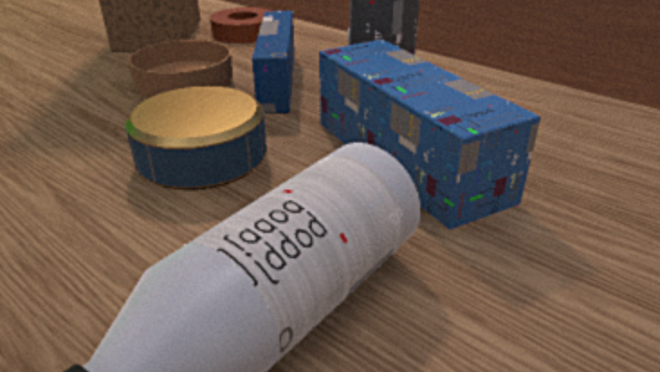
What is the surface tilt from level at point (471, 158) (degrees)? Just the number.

90

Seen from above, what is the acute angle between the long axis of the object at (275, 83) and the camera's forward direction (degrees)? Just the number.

1

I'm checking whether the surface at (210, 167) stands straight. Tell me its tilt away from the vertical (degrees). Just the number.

0

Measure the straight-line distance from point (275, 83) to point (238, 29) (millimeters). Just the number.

180

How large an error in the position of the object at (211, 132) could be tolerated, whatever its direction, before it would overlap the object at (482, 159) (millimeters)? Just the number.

49

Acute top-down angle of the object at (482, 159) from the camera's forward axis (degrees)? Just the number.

28

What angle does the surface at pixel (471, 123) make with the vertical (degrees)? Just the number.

89

